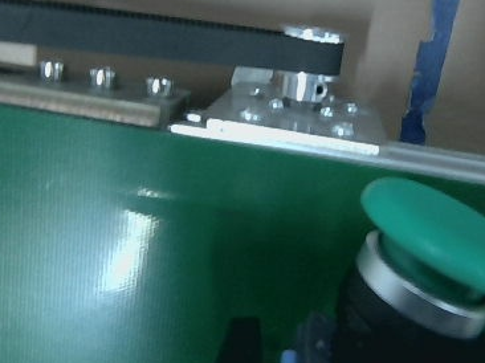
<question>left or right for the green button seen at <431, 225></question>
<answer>right</answer>
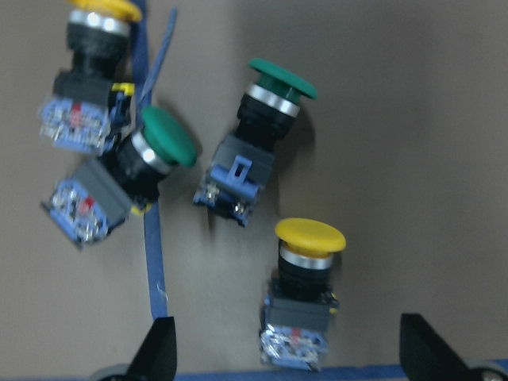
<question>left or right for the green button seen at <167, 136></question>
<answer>left</answer>
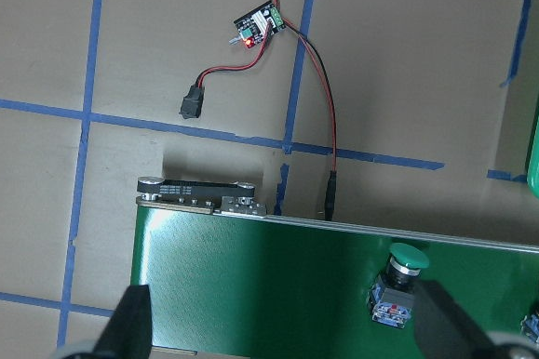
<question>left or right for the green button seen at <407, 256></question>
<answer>right</answer>
